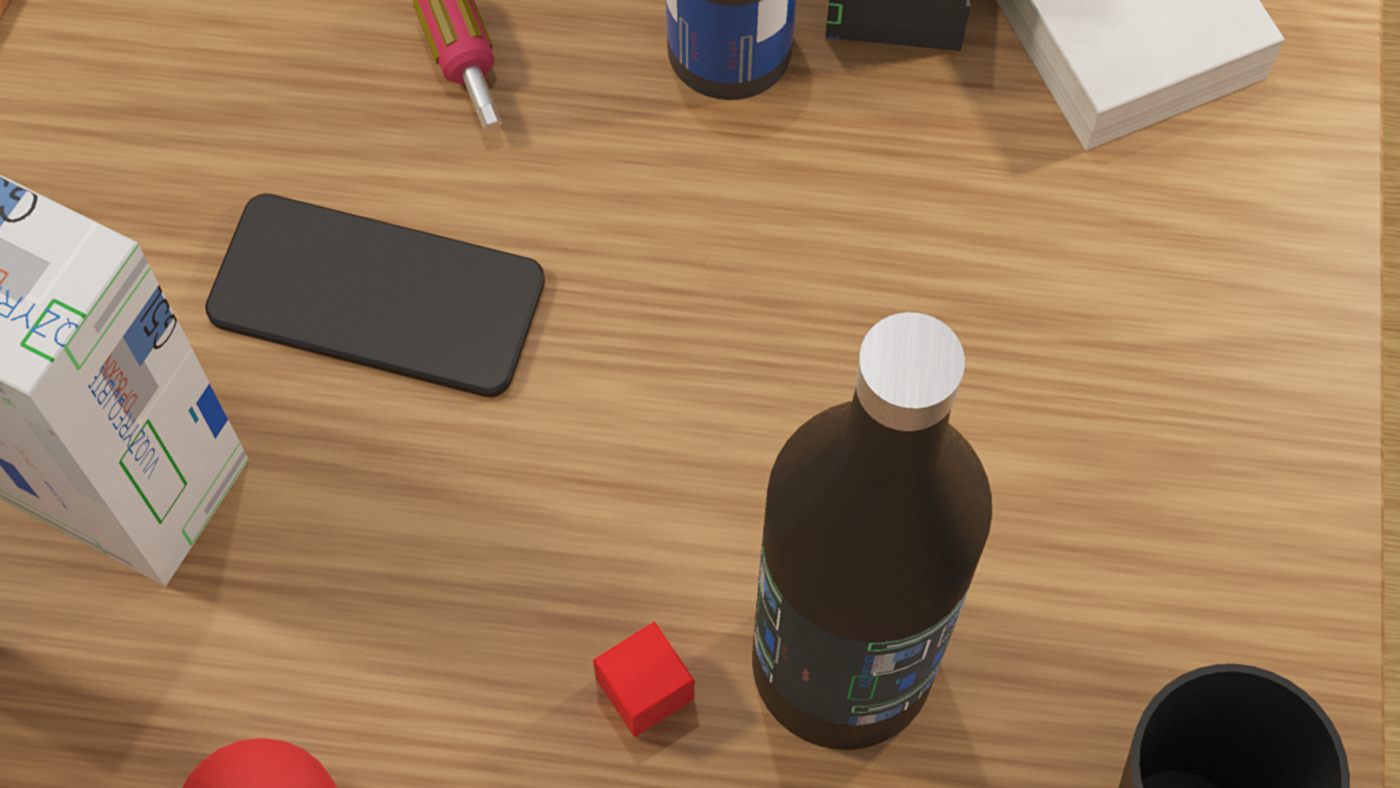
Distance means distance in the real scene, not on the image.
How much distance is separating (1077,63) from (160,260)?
1.389 ft

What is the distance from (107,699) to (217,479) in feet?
0.33

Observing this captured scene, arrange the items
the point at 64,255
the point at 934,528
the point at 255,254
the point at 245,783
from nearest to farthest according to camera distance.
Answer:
the point at 934,528, the point at 64,255, the point at 245,783, the point at 255,254

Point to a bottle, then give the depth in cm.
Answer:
(870, 544), 67.8 cm

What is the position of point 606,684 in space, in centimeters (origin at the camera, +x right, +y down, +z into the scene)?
(-3.8, 11.7, 85.7)

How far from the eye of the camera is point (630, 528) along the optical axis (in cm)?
90.7

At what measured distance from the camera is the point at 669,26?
0.97 metres

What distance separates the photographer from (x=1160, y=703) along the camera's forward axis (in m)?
0.77

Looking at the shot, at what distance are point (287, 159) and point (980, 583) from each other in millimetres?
370

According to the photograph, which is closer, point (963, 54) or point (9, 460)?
point (9, 460)

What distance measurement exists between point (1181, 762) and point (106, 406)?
441 millimetres

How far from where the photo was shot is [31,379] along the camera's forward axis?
71.2cm

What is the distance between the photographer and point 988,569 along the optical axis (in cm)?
90.0

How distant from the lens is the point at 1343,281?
3.135 ft

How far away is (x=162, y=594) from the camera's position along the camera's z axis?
894mm

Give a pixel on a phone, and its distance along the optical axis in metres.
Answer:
(376, 294), 0.942 metres

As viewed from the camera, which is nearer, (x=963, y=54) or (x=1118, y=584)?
(x=1118, y=584)

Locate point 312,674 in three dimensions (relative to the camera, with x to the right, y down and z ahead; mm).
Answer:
(-161, 116, 881)

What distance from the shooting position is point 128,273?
29.03 inches
